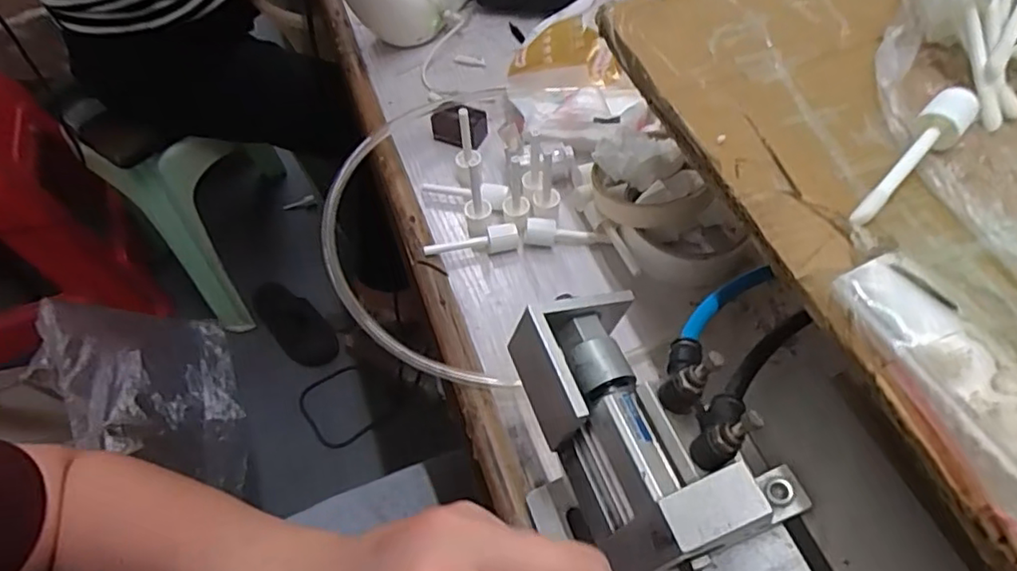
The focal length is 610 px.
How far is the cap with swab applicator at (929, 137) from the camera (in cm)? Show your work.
Edge pixels: (972, 90), (851, 224)
True size across the view ≈ 7.4 cm
Size in the image = sqrt((972 - 851)^2 + (224 - 90)^2) = 181 px
Distance = focal length * true size / size in the image = 610 * 7.4 / 181 = 24.9 cm
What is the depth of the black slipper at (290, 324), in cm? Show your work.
Edge pixels: (262, 284), (329, 363)
True size across the view ≈ 20.6 cm
Size in the image = sqrt((329 - 262)^2 + (363 - 284)^2) = 104 px
Distance = focal length * true size / size in the image = 610 * 20.6 / 104 = 120.8 cm
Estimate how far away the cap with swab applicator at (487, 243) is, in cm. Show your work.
Edge pixels: (423, 253), (518, 234)
True size across the view ≈ 6.7 cm
Size in the image = sqrt((518 - 423)^2 + (253 - 234)^2) = 97 px
Distance = focal length * true size / size in the image = 610 * 6.7 / 97 = 42.1 cm
